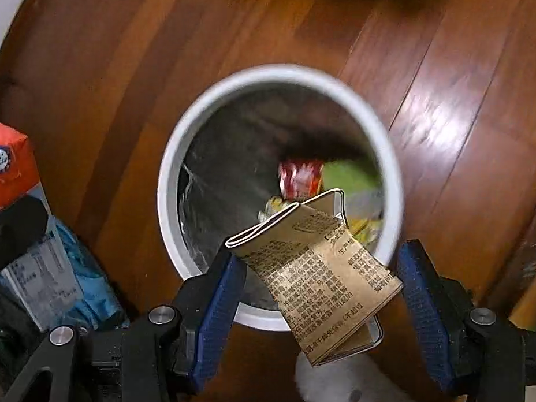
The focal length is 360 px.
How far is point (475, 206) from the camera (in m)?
0.509
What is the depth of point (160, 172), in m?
0.348
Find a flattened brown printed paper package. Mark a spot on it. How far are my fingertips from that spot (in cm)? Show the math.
Where the fingertips would meet: at (324, 253), depth ~ 12.9 cm
Flattened brown printed paper package: at (330, 283), depth ~ 11.8 cm
Ahead = object depth - fingertip depth = 11.8 - 12.9 = -1.1 cm
Right of the fingertips ~ 0.2 cm
Down from the fingertips ~ 0.8 cm
Total distance = sqrt(ahead**2 + right**2 + down**2) = sqrt((-1.1)**2 + 0.2**2 + 0.8**2) = 1.4 cm
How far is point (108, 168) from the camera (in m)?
0.739
